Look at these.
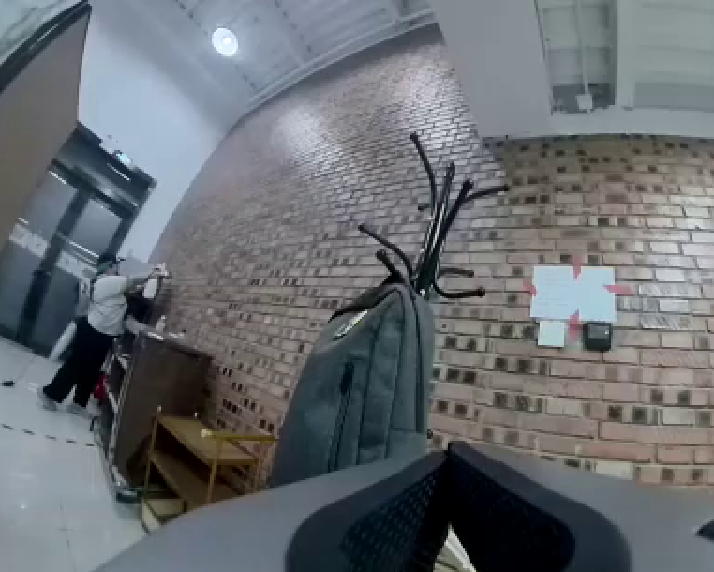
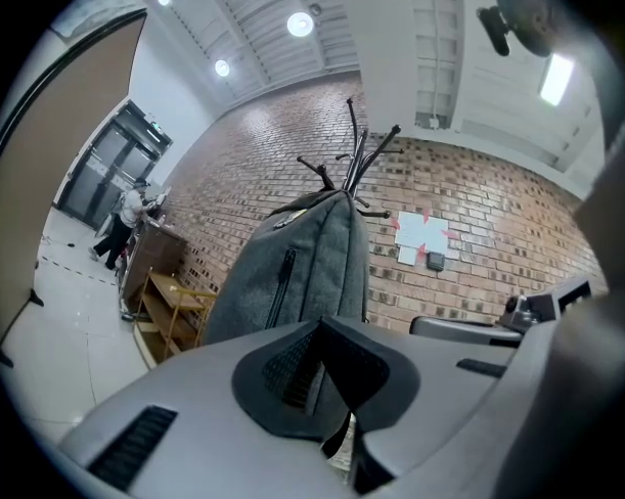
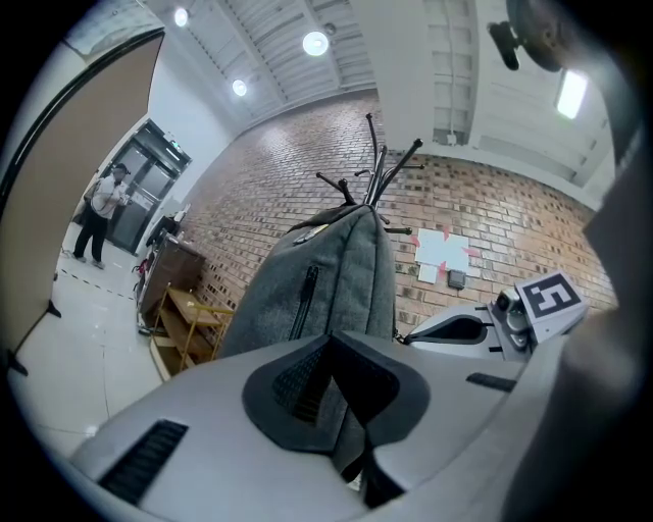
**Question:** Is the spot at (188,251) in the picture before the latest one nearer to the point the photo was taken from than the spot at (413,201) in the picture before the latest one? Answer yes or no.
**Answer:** No

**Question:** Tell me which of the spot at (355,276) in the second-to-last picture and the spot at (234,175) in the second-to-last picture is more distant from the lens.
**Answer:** The spot at (234,175) in the second-to-last picture

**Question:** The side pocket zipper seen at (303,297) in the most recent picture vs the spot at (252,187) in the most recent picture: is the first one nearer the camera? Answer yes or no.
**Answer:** Yes

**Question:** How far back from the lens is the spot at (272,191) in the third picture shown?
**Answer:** 142.1 centimeters

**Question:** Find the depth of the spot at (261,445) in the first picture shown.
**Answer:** 120.8 centimeters

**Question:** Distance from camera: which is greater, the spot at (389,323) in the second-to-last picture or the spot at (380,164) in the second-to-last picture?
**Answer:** The spot at (380,164) in the second-to-last picture

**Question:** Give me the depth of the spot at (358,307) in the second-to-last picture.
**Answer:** 16.5 centimeters

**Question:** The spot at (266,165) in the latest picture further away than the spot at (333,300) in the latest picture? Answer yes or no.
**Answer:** Yes

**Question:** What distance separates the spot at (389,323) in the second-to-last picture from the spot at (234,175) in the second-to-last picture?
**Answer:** 191.2 centimeters

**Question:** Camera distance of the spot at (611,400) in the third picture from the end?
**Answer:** 54.2 centimeters

